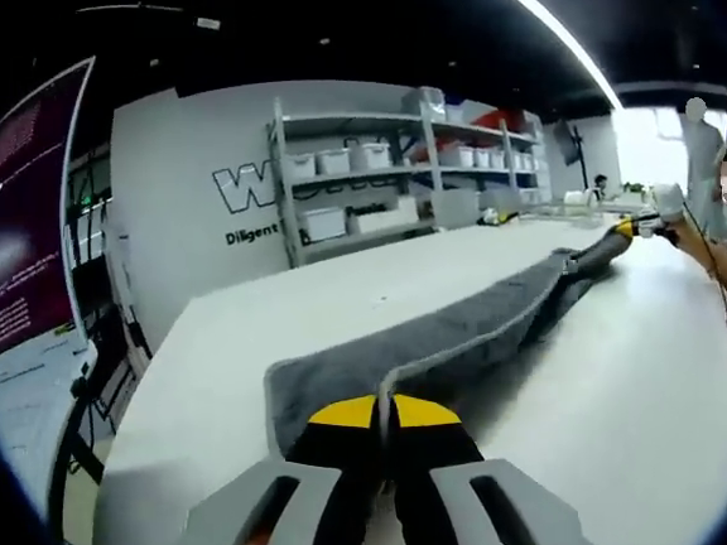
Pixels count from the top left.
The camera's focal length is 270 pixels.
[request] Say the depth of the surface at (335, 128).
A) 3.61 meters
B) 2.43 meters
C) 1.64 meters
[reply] B
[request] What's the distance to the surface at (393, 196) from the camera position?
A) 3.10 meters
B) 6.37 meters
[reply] A
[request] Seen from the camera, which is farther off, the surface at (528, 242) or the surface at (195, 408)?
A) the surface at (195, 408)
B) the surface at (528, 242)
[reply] B
